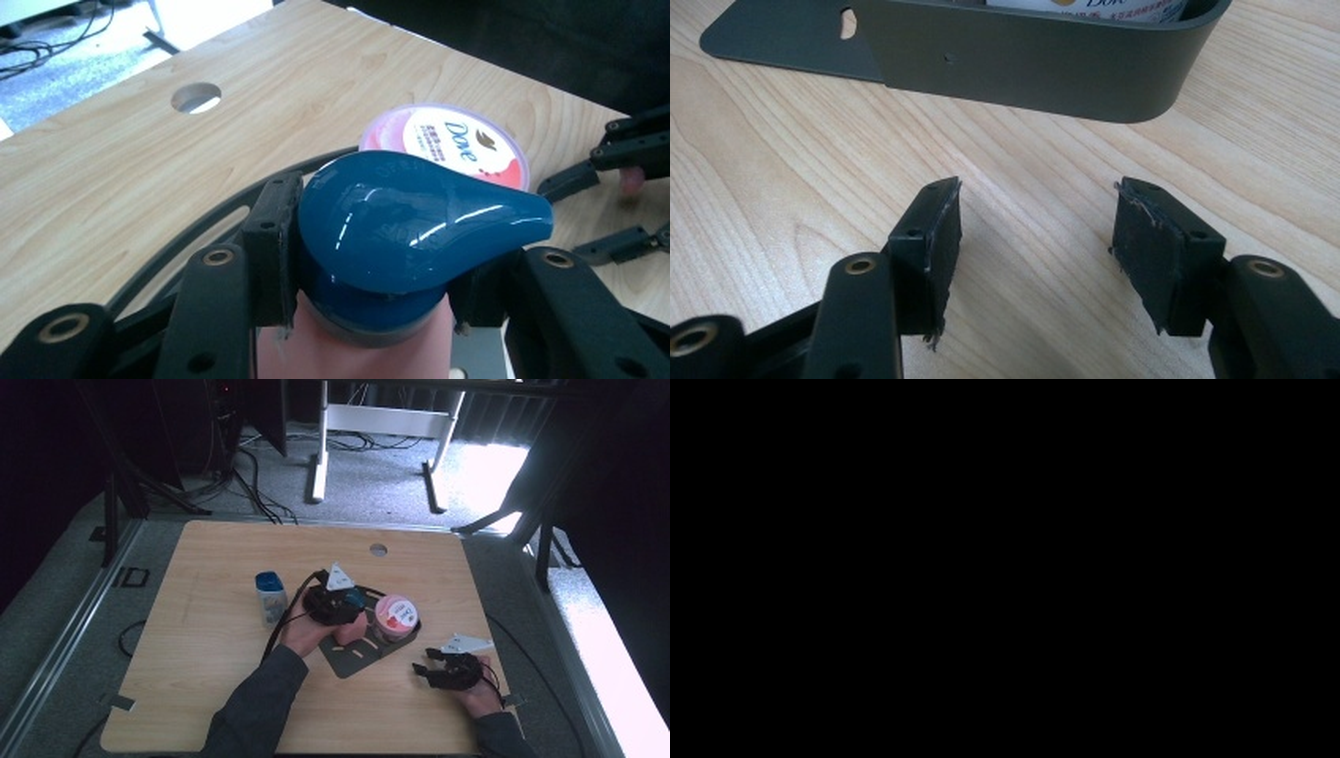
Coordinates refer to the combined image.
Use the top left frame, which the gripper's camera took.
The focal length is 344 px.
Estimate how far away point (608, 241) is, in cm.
21.0
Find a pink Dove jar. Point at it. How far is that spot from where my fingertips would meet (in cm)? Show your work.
Where the fingertips would meet: pixel (364, 212), depth: about 11.4 cm
Pink Dove jar: pixel (454, 142), depth: about 20.4 cm
Forward = object depth - fingertip depth = 20.4 - 11.4 = 9.0 cm
Right of the fingertips: about 6.1 cm
Down from the fingertips: about -3.5 cm
Straight-line distance = sqrt(forward^2 + right^2 + down^2) = sqrt(9.0^2 + 6.1^2 + (-3.5)^2) = 11.4 cm
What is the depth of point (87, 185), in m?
0.275
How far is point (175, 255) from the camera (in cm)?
20.7
